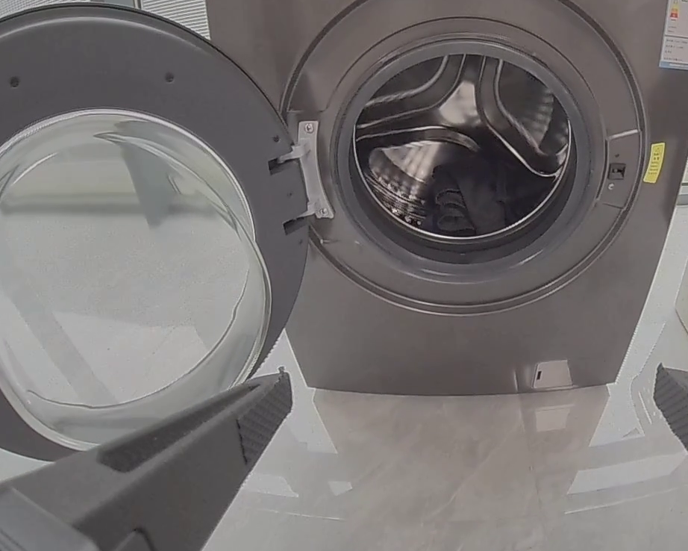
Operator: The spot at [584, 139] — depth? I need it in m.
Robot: 0.362 metres
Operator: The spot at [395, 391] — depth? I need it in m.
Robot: 0.733 metres
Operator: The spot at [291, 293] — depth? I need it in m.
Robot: 0.511 metres
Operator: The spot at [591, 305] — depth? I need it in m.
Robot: 0.510 metres
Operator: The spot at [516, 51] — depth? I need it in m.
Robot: 0.324 metres
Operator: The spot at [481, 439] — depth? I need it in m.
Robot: 0.645 metres
